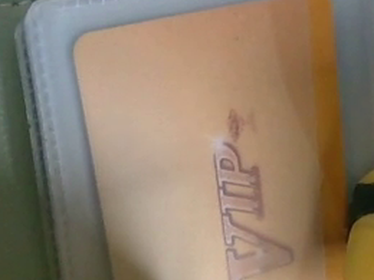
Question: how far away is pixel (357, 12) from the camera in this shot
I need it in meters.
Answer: 0.122 meters

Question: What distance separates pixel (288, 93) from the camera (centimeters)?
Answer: 10.5 centimeters

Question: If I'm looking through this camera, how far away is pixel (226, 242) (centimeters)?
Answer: 10.1 centimeters

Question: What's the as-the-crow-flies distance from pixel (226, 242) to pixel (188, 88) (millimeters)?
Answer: 29 millimeters

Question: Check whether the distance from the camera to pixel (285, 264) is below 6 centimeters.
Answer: no

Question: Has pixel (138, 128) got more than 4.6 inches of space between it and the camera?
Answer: no

